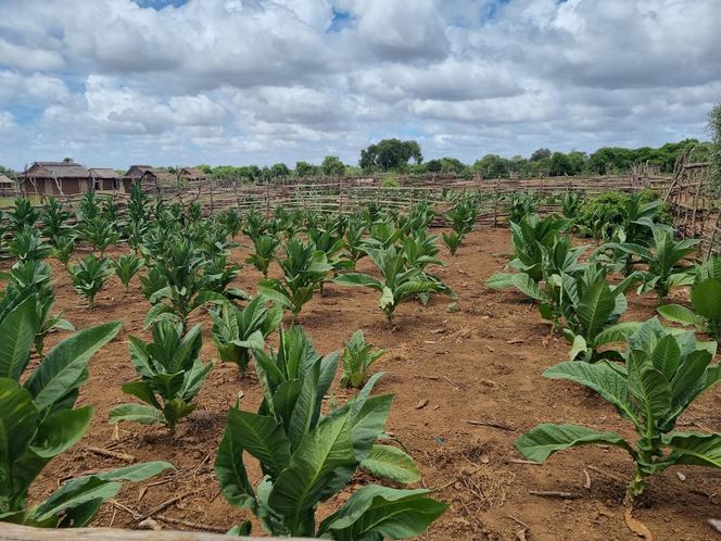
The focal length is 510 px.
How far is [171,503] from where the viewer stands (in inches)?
108

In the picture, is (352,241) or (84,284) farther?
(352,241)

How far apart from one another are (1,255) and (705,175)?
53.2 ft

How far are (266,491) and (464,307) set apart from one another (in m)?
5.04

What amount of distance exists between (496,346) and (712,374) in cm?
268

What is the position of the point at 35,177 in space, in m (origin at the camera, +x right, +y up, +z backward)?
(-24.28, 6.93, -38.09)

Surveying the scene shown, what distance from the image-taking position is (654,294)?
6.87m

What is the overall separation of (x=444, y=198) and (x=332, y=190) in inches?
319

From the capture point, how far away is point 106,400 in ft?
13.4

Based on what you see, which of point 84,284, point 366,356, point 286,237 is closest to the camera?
point 366,356

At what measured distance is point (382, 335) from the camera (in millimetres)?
5645

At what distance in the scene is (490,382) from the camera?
420 centimetres

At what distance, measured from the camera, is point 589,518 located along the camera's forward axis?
2.53 meters

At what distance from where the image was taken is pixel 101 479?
190 centimetres

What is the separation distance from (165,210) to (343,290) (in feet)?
42.3

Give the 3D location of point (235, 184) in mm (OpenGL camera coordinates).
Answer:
(-5896, 4059, -23984)

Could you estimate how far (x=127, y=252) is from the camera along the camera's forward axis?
14328 millimetres

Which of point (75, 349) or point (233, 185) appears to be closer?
point (75, 349)

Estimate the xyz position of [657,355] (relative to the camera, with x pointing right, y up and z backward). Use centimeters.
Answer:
(149, -43, -255)

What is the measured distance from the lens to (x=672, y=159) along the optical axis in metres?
52.6

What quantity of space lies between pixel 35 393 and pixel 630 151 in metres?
71.6

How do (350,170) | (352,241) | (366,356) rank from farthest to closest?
(350,170) > (352,241) > (366,356)
